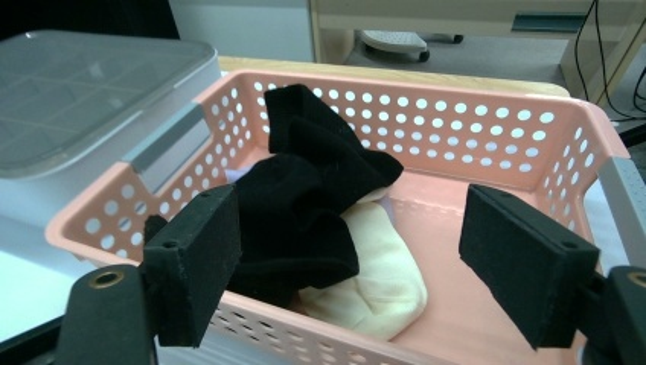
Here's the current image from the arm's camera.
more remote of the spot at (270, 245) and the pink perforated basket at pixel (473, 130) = the pink perforated basket at pixel (473, 130)
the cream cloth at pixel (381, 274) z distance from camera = 0.215 m
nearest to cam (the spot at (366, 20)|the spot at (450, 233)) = the spot at (450, 233)
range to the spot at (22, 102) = 0.357 m
